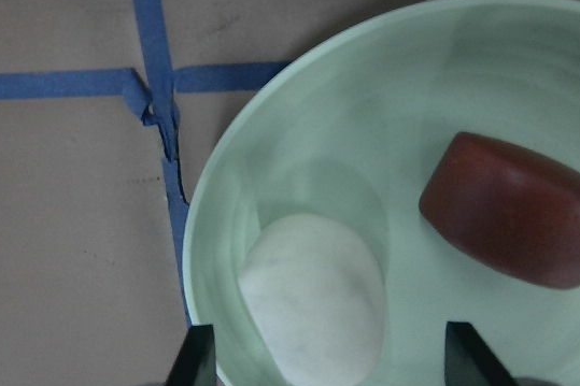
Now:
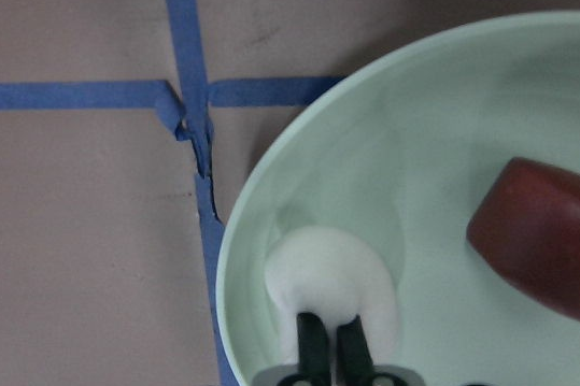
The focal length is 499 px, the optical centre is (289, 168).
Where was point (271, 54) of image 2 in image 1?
[232, 41]
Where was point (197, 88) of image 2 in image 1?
[163, 75]
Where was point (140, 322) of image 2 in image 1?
[113, 308]
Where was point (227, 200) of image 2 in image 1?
[193, 182]
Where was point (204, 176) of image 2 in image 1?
[172, 160]
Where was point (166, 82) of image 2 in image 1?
[132, 70]
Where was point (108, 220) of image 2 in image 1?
[79, 207]
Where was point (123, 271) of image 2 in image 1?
[95, 257]
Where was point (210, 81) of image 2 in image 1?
[175, 68]
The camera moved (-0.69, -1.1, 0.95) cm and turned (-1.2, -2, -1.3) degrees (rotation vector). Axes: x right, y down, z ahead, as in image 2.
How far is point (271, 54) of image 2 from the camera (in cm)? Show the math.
In image 1: (232, 41)
Lens distortion: small
Corrected for the turn = (232, 41) rotated by (1.2, 2, 1.3) degrees = (252, 29)
Disparity in y = 29 − 54 = -25 px
Pixels from centre = 29 − 168 = -139 px
Depth = (focal length × move down − pixels from centre × move ahead) ÷ disparity = (499 × (-1.1) − (-139) × 0.95) ÷ (-25) = (-548.9 − (-132.05)) ÷ (-25) = -416.85 ÷ (-25) = 16.7 cm
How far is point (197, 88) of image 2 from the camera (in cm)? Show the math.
In image 1: (163, 75)
Lens distortion: small
Corrected for the turn = (163, 75) rotated by (1.2, 2, 1.3) degrees = (183, 62)
Disparity in y = 62 − 88 = -26 px
Pixels from centre = 62 − 168 = -106 px
Depth = (focal length × move down − pixels from centre × move ahead) ÷ disparity = (499 × (-1.1) − (-106) × 0.95) ÷ (-26) = (-548.9 − (-100.7)) ÷ (-26) = -448.2 ÷ (-26) = 17.2 cm
